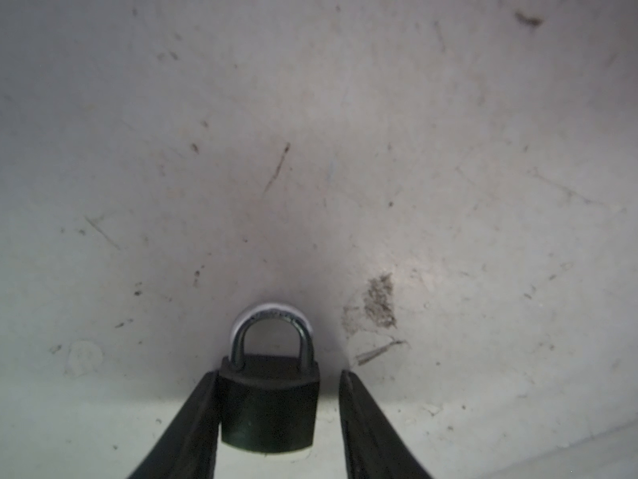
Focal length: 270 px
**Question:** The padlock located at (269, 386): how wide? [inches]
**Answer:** 1.2

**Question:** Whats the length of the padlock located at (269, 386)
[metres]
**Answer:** 0.046

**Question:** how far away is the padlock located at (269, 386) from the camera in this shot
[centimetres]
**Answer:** 8.1

